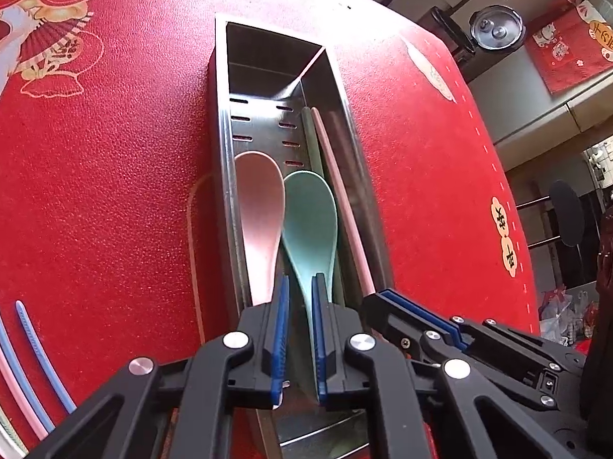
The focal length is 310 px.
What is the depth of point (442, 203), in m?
0.301
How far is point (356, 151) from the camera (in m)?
0.197
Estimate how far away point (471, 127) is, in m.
0.419
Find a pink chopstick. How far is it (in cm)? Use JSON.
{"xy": [364, 275], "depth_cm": 17.8}
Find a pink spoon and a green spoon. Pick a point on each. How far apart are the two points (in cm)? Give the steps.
Pink spoon: pixel (261, 189), depth ≈ 17.7 cm
Green spoon: pixel (311, 218), depth ≈ 19.3 cm
Gap in the image plane ≈ 3.4 cm
Depth gap = 19.3 − 17.7 = 1.6 cm
Distance = √(gap in the image plane² + depth gap²) = √(3.4² + 1.6²) = 3.8 cm
